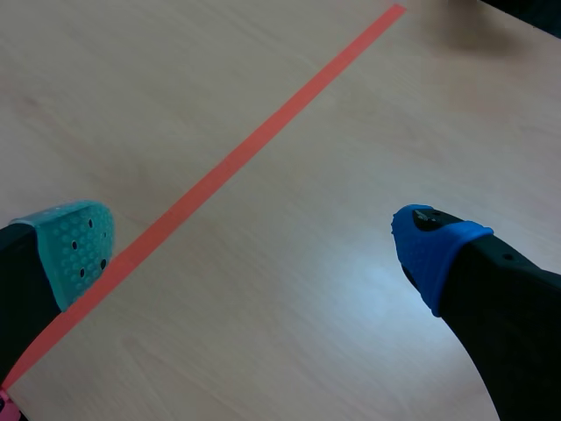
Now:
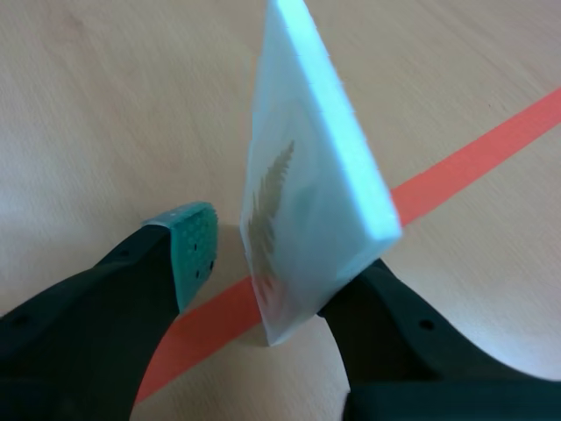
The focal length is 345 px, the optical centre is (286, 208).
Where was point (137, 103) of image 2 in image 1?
[88, 137]
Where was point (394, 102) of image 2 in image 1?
[234, 98]
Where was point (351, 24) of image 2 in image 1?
[203, 54]
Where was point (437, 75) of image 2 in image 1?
[258, 74]
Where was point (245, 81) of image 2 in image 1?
[146, 108]
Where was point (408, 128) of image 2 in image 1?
[244, 111]
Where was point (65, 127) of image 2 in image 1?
[53, 161]
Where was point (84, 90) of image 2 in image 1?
[55, 138]
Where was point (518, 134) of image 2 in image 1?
[307, 98]
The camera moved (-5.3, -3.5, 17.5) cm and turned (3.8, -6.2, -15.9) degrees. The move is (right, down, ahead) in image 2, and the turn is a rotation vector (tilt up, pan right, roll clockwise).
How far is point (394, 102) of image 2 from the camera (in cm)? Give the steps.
In image 1: (234, 98)
Lens distortion: small
With the camera's turn undone = (234, 98) rotated by (-3.8, 6.2, 15.9) degrees = (300, 118)
Parallax in x = 300 − 394 = -94 px
Pixels from centre = 300 − 286 = 14 px
Depth = (focal length × move right − pixels from centre × move ahead) ÷ parallax = (345 × (-5.3) − 14 × 17.5) ÷ (-94) = (-1828.5 − 245) ÷ (-94) = -2073.5 ÷ (-94) = 22.1 cm
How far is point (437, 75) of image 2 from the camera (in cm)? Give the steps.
In image 1: (258, 74)
Lens distortion: small
With the camera's turn undone = (258, 74) rotated by (-3.8, 6.2, 15.9) degrees = (329, 102)
Parallax in x = 329 − 437 = -108 px
Pixels from centre = 329 − 286 = 43 px
Depth = (focal length × move right − pixels from centre × move ahead) ÷ parallax = (345 × (-5.3) − 43 × 17.5) ÷ (-108) = (-1828.5 − 752.5) ÷ (-108) = -2581 ÷ (-108) = 23.9 cm
